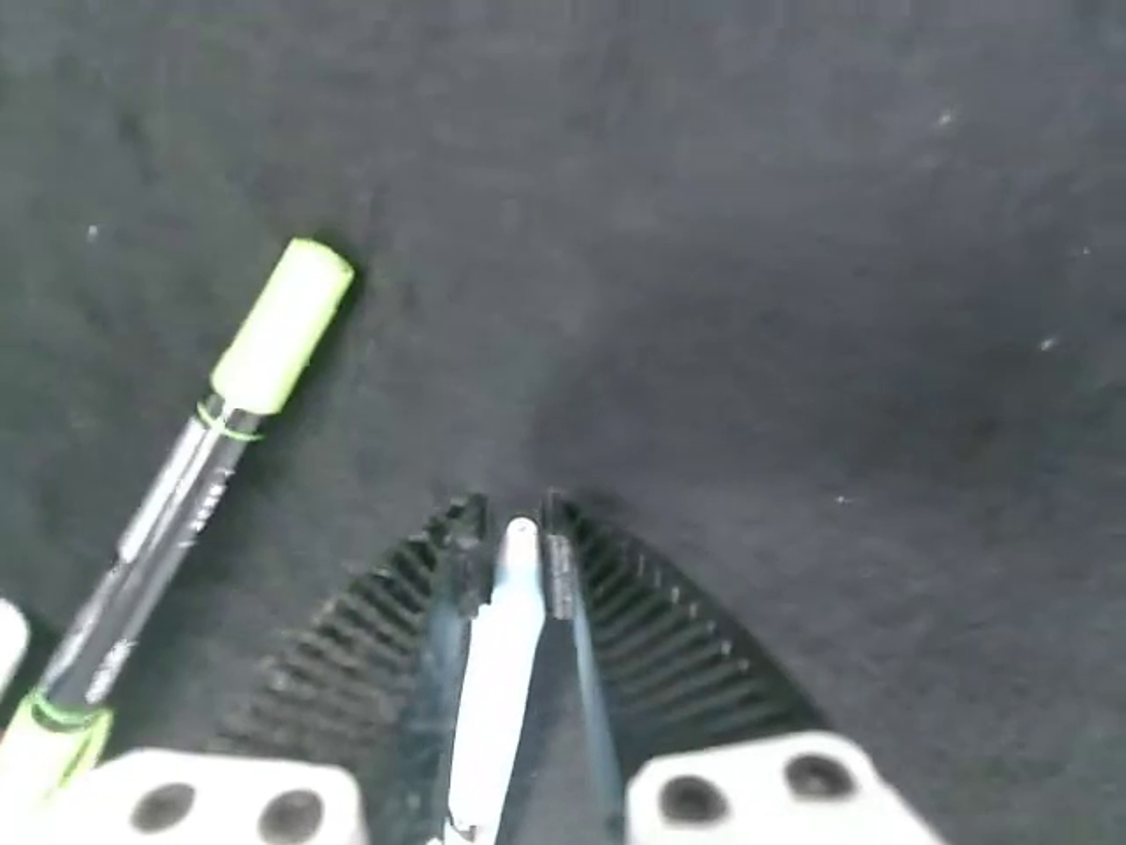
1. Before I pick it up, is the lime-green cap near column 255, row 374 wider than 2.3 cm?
No
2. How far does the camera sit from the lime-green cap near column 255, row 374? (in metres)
Approximately 0.121 m.
